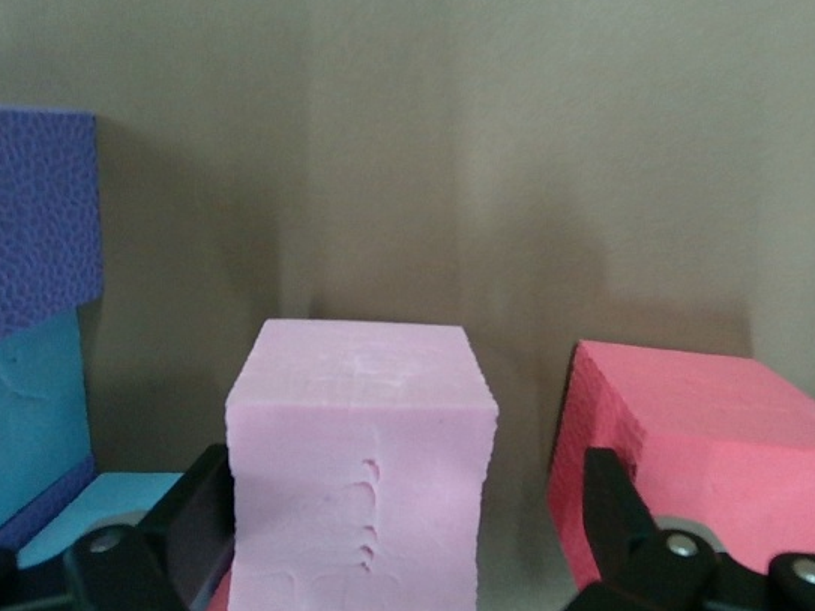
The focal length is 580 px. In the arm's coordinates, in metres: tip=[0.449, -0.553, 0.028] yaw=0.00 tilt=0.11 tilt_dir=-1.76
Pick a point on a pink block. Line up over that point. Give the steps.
Pink block: at (363, 470)
Spot straight below the gripper: (412, 480)
Gap right in the image ≈ -0.008 m
Gap up in the image ≈ 0.021 m
Image right, in the arm's axes = (cos(yaw), sin(yaw)) = (cos(0.00), sin(0.00)) = (1.000, 0.000)
Image up, in the arm's axes = (-sin(yaw), cos(yaw)) = (0.000, 1.000)
Move = gap right × image right + gap up × image up = -0.008 × (1.000, 0.000) + 0.021 × (0.000, 1.000) = (-0.008, 0.021) m
Goal = tip + move = (0.449, -0.553) + (-0.008, 0.021) = (0.441, -0.532) m
Length of the move = √((-0.008)² + 0.021²) = 0.022 m
Lined up already (within 0.02 m)? 0.022 ≥ 0.02, so no
